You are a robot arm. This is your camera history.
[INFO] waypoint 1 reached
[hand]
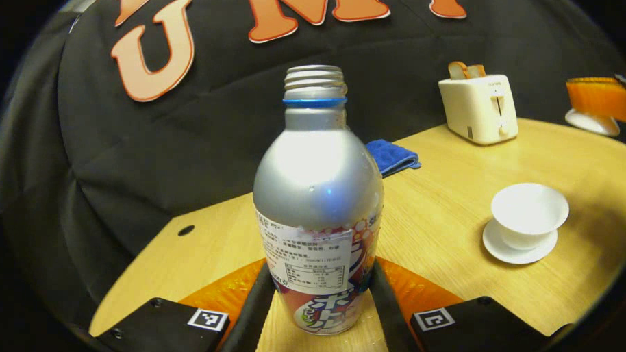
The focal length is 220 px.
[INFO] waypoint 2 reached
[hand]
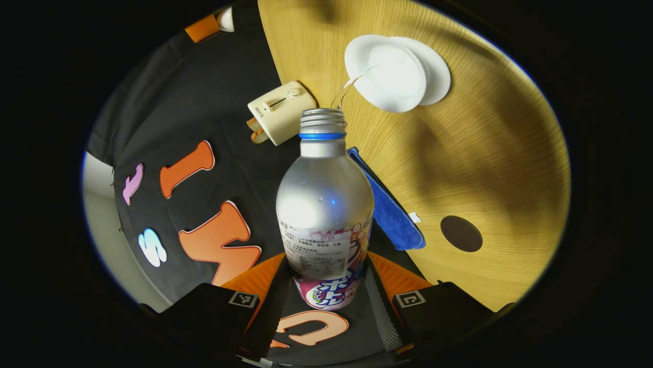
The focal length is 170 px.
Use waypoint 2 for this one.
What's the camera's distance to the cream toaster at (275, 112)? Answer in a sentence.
The cream toaster at (275, 112) appears at a camera distance of 36.1 centimetres.
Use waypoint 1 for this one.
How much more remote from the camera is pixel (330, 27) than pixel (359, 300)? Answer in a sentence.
Compared with pixel (359, 300), pixel (330, 27) is farther from the lens by 28.2 centimetres.
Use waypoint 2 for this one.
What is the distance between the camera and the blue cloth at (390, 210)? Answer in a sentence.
The blue cloth at (390, 210) has a depth from the camera of 36.9 centimetres.
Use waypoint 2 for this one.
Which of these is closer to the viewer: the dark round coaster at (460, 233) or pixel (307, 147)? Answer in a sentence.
Checking the dark round coaster at (460, 233) against pixel (307, 147), the one with less depth is pixel (307, 147).
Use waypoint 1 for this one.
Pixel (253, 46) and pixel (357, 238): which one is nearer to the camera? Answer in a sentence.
Of pixel (253, 46) and pixel (357, 238), the shallower in depth is pixel (357, 238).
